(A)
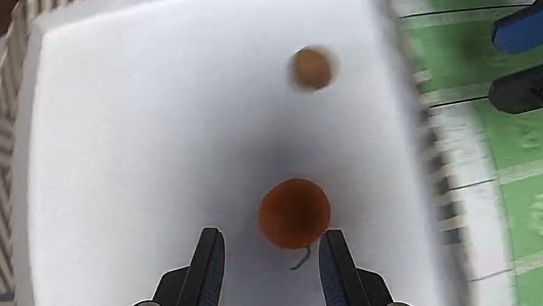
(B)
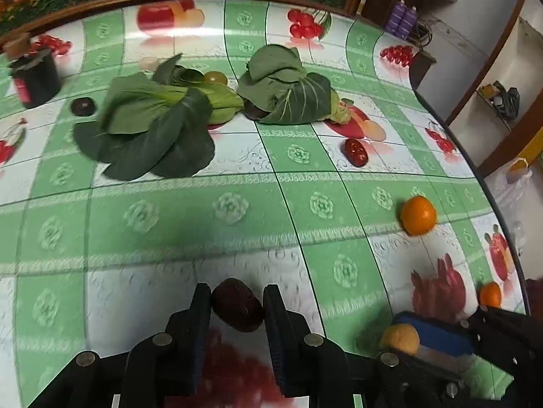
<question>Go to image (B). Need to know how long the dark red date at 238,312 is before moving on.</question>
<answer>Around 2.8cm.</answer>
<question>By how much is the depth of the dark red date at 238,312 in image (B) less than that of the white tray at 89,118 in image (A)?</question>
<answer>9.7cm.</answer>
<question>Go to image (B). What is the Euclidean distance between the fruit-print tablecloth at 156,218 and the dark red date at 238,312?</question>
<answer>Around 8.3cm.</answer>
